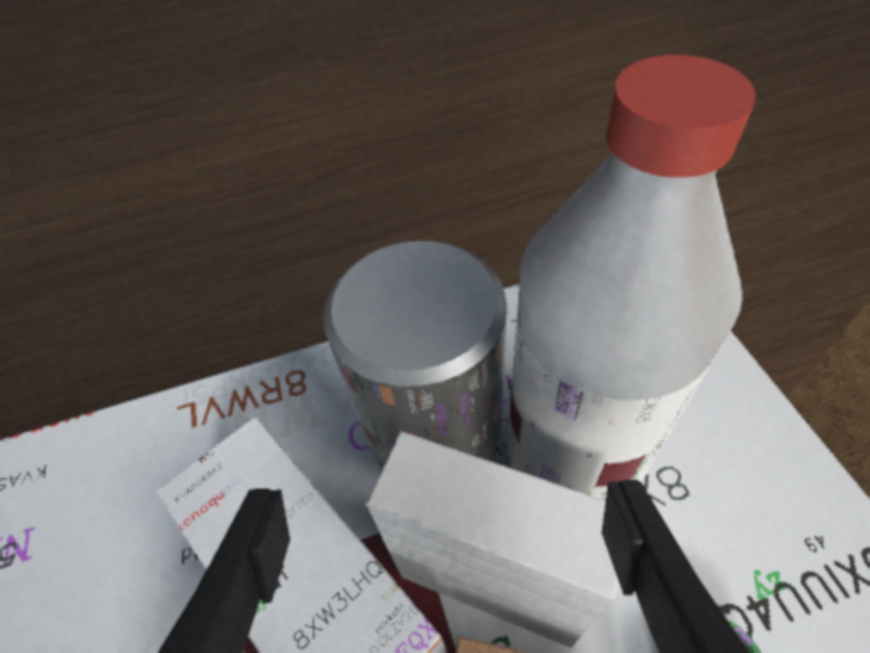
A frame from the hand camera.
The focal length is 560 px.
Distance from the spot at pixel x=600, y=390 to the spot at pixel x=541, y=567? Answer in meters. 0.056
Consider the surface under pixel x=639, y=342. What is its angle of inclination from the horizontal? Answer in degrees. 63
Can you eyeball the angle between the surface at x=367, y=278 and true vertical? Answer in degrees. 90
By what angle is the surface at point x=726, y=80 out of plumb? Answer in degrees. 90
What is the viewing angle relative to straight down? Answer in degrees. 37
